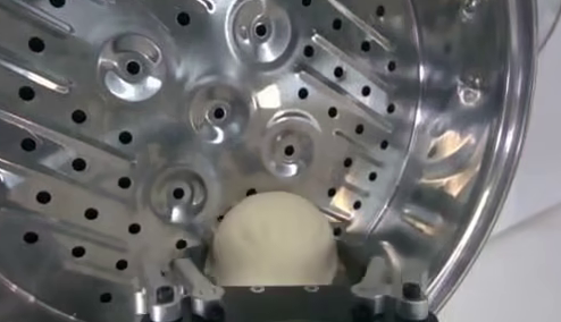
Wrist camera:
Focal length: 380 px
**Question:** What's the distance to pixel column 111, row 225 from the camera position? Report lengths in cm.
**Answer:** Approximately 20.3 cm.

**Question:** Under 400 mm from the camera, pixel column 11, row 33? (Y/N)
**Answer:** Y.

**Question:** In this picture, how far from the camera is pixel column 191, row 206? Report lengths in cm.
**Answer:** Approximately 21.9 cm.

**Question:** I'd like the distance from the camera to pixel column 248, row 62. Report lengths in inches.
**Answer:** Approximately 8.3 in.

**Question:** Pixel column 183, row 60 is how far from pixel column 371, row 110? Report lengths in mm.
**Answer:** Approximately 126 mm.

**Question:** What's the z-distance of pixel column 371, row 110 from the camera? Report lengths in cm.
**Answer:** Approximately 25.2 cm.

